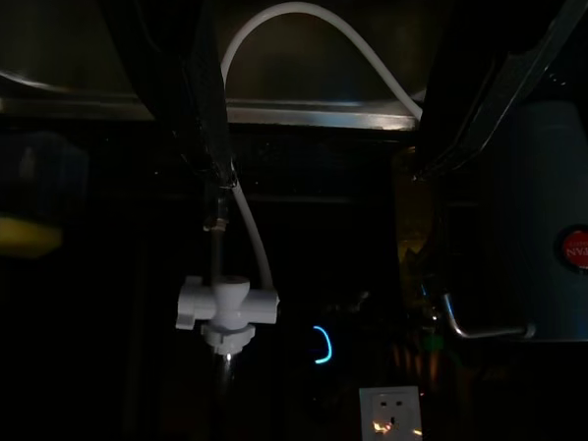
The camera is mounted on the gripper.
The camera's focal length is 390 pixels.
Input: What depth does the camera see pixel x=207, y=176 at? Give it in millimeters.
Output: About 98 millimeters
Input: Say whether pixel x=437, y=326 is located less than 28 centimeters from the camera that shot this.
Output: No
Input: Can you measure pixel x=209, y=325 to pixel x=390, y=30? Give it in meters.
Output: About 0.391 meters
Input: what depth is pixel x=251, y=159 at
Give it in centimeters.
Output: About 55.0 centimeters
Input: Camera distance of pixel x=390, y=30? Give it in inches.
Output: About 18.4 inches
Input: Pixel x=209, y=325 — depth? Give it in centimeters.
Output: About 32.2 centimeters
